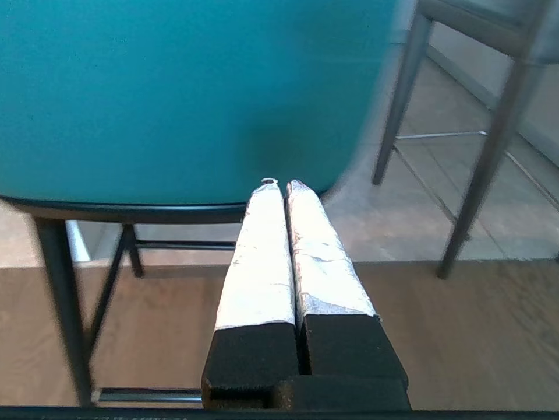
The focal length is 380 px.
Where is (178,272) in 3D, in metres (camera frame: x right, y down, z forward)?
(-0.257, 0.160, 0.942)

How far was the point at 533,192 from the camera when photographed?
127.5 cm

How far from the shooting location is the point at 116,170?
268 millimetres

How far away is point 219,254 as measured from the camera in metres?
1.002

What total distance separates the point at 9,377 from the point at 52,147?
0.717 metres

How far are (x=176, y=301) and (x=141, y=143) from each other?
69.6 centimetres

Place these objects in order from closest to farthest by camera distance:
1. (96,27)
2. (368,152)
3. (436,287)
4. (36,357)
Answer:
1. (96,27)
2. (36,357)
3. (436,287)
4. (368,152)

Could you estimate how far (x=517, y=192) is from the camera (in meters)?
1.265

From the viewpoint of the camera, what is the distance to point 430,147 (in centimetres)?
147.4

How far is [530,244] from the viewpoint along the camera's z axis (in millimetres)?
1087

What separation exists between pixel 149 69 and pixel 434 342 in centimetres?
83.9

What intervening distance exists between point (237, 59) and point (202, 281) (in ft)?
2.564

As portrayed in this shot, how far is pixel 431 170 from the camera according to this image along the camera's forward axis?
1.357 m

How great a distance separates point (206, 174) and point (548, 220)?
48.36 inches

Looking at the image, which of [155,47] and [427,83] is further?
[427,83]

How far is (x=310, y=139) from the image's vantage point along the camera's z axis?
0.877 ft

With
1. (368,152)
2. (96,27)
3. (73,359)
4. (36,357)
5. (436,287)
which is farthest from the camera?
(368,152)

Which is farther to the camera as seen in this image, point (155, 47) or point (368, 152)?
point (368, 152)

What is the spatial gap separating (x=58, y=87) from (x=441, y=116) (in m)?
1.700

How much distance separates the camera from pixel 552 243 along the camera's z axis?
1.094 metres

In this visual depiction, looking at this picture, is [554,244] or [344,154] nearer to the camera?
[344,154]

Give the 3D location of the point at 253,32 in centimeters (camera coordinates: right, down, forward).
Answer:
(-1.4, -9.4, 20.1)

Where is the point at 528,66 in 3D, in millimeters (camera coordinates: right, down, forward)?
(418, -241, 667)
